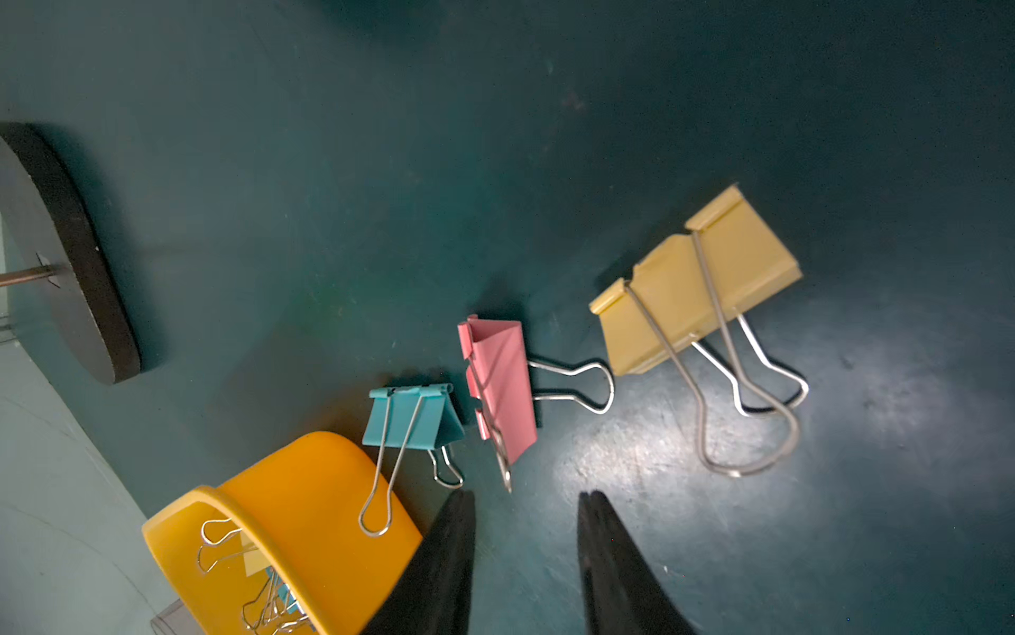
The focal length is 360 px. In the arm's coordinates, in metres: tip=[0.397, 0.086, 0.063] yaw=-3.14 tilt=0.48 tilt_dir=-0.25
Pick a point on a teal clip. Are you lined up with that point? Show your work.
Teal clip: at (412, 415)
Going straight down, the gripper lands at: (520, 513)
Offset right in the picture ≈ -0.076 m
Offset up in the picture ≈ -0.021 m (measured in the arm's xy plane; from this camera angle, the point appears above the landing spot)
Picture right, in the arm's axes = (cos(yaw), sin(yaw)) = (cos(-3.14), sin(-3.14)) = (-1.000, -0.002)
Picture up, in the arm's axes = (-sin(yaw), cos(yaw)) = (0.002, -1.000)
Move = offset right * picture right + offset up * picture up = -0.076 * (-1.000, -0.002) + (-0.021) * (0.002, -1.000) = (0.076, 0.021) m
Goal = tip + move = (0.397, 0.086) + (0.076, 0.021) = (0.473, 0.107) m
Distance to move = sqrt(0.076^2 + 0.021^2) = 0.079 m
Lined up (within 0.02 m)? 0.079 >= 0.02, so no
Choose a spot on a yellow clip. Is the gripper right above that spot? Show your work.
Yellow clip: at (691, 281)
Going straight down, the gripper lands at: (520, 513)
Offset right in the picture ≈ 0.032 m
Offset up in the picture ≈ 0.055 m
Picture right, in the arm's axes = (cos(yaw), sin(yaw)) = (cos(-3.14), sin(-3.14)) = (-1.000, -0.002)
Picture up, in the arm's axes = (-sin(yaw), cos(yaw)) = (0.002, -1.000)
Move = offset right * picture right + offset up * picture up = 0.032 * (-1.000, -0.002) + 0.055 * (0.002, -1.000) = (-0.032, -0.055) m
Goal = tip + move = (0.397, 0.086) + (-0.032, -0.055) = (0.365, 0.031) m
Distance to move = sqrt((-0.032)^2 + (-0.055)^2) = 0.064 m
Lined up (within 0.02 m)? 0.064 >= 0.02, so no
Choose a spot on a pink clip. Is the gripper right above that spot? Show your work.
Pink clip: at (505, 385)
Going straight down, the gripper lands at: (520, 513)
Offset right in the picture ≈ -0.025 m
Offset up in the picture ≈ 0.009 m
Picture right, in the arm's axes = (cos(yaw), sin(yaw)) = (cos(-3.14), sin(-3.14)) = (-1.000, -0.002)
Picture up, in the arm's axes = (-sin(yaw), cos(yaw)) = (0.002, -1.000)
Move = offset right * picture right + offset up * picture up = -0.025 * (-1.000, -0.002) + 0.009 * (0.002, -1.000) = (0.025, -0.009) m
Goal = tip + move = (0.397, 0.086) + (0.025, -0.009) = (0.422, 0.077) m
Distance to move = sqrt(0.025^2 + (-0.009)^2) = 0.027 m
Lined up (within 0.02 m)? 0.027 >= 0.02, so no
